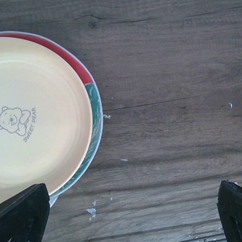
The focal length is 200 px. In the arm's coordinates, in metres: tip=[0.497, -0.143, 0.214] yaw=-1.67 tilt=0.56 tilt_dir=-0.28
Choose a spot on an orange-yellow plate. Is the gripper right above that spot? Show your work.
Orange-yellow plate: at (24, 121)
Spot straight below the gripper: (118, 161)
Offset right in the picture ≈ -0.120 m
Offset up in the picture ≈ 0.054 m
Picture right, in the arm's axes = (cos(yaw), sin(yaw)) = (cos(-1.67), sin(-1.67)) = (-0.099, -0.995)
Picture up, in the arm's axes = (-sin(yaw), cos(yaw)) = (0.995, -0.099)
Move = offset right × picture right + offset up × picture up = -0.120 × (-0.099, -0.995) + 0.054 × (0.995, -0.099) = (0.066, 0.114) m
New position = tip + move = (0.497, -0.143) + (0.066, 0.114) = (0.563, -0.029) m
Length of the move = √(0.066² + 0.114²) = 0.132 m
Lined up (within 0.02 m)? 0.132 ≥ 0.02, so no
